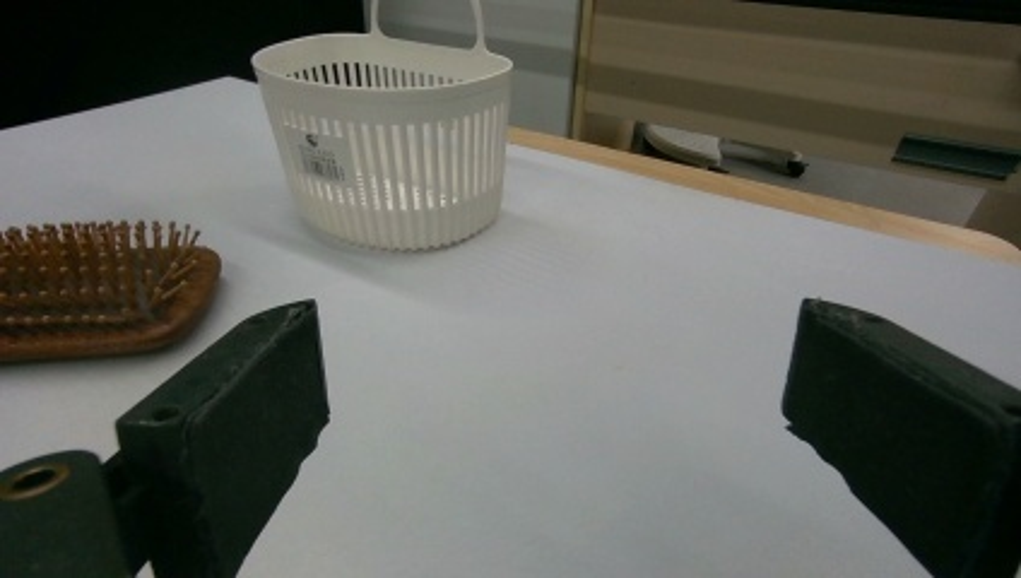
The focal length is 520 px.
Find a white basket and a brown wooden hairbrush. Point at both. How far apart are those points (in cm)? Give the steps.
White basket: at (388, 107), depth ≈ 26.7 cm
Brown wooden hairbrush: at (107, 282), depth ≈ 24.1 cm
Offset across the image ≈ 15.5 cm
Depth offset = 26.7 - 24.1 = 2.6 cm
Distance = √(offset across the image² + depth offset²) = √(15.5² + 2.6²) = 15.7 cm
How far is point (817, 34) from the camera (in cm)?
114.0
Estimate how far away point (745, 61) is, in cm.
124.2
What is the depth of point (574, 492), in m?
0.195
